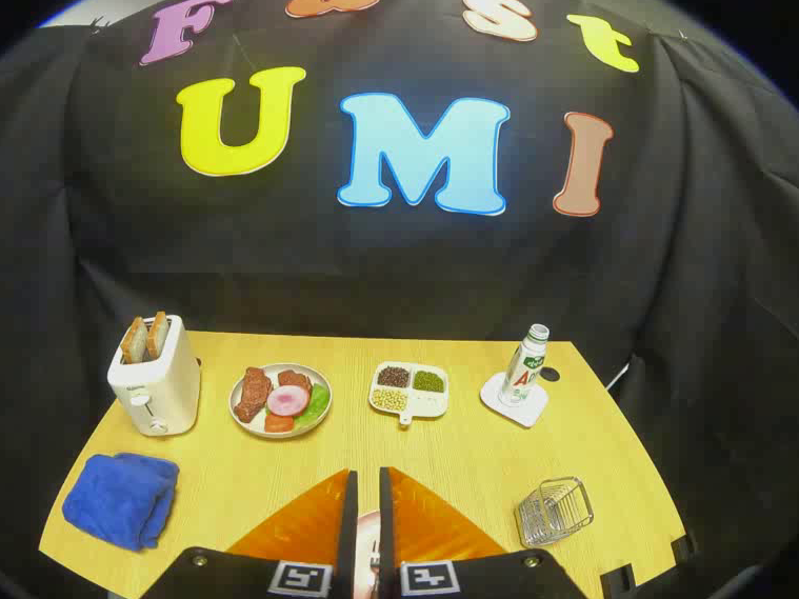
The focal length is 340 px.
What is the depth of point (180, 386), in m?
0.488
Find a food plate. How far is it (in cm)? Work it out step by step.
Position in the image: (425, 403)
Edges: (367, 390), (447, 397)
Apparent size = sqrt((447 - 367)^2 + (397 - 390)^2) = 80 px
Physical size: about 16.0 cm
Distance from the camera = focal length * physical size / apparent size = 340 * 16.0 / 80 = 68.0 cm
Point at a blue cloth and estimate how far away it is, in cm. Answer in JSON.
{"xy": [131, 503], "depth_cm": 30.4}
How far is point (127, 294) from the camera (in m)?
0.716
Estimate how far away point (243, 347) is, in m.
0.762
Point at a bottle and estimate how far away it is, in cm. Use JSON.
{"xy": [528, 358], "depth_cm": 59.5}
